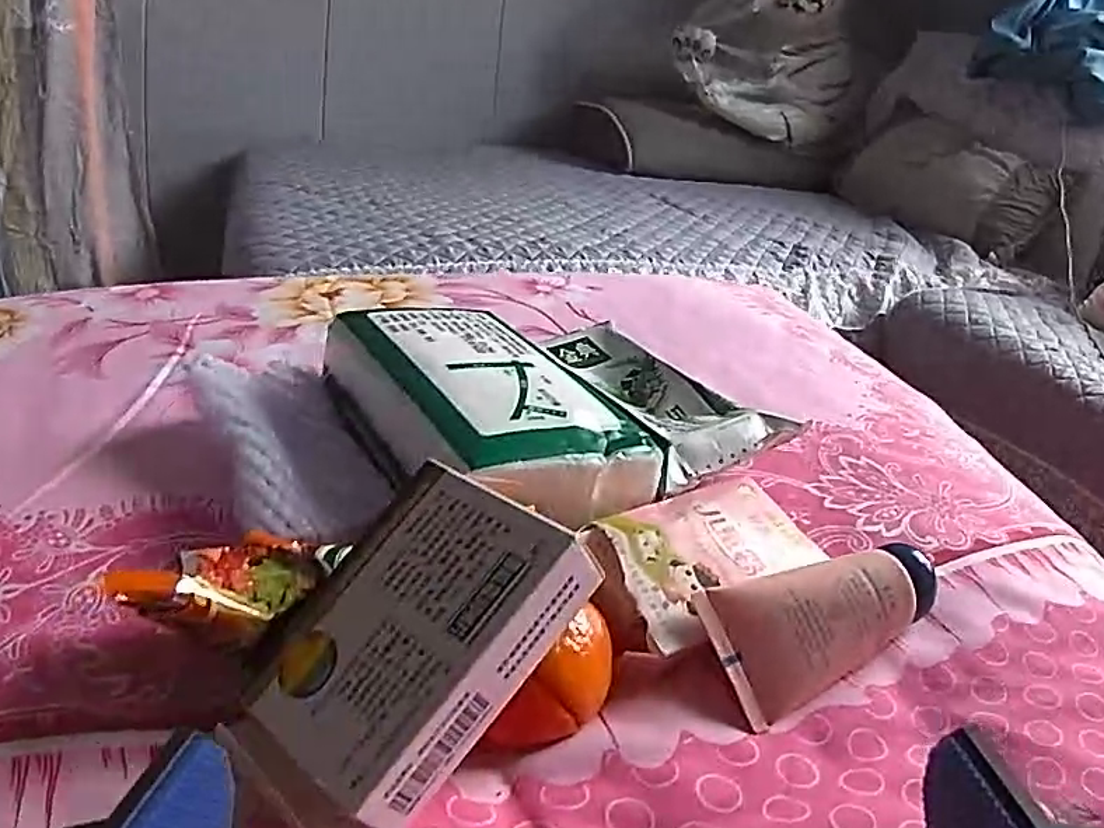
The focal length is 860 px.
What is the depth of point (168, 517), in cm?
33.1
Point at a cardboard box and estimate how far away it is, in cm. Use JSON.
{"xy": [399, 664], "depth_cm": 22.3}
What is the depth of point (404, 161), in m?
1.60
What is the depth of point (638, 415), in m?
0.39
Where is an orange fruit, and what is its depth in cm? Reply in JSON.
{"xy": [570, 682], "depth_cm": 25.7}
